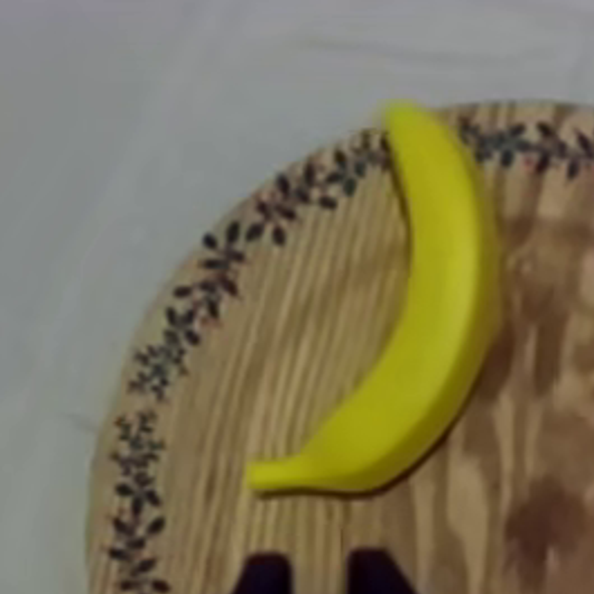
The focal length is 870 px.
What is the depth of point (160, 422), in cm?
34.5
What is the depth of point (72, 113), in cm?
40.4
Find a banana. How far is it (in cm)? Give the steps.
Pixel: (379, 431)
Endpoints: (336, 492), (466, 153)
Size in the image = sqrt((466 - 336)**2 + (492 - 153)**2) = 363 px
True size ~ 13.6 cm
Depth = focal length * true size / size in the image = 870 * 13.6 / 363 = 32.6 cm
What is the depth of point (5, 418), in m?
0.376
